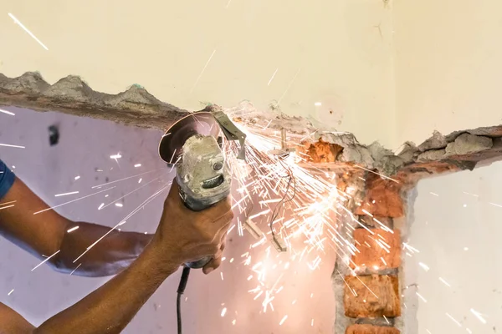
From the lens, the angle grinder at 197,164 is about 3.6 feet away.
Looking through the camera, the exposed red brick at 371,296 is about 4.9 feet away.
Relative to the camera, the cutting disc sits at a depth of 4.2 feet.
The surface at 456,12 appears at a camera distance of 4.4 feet.
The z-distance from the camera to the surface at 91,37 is 4.0 feet.
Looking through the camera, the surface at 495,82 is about 4.1 feet away.
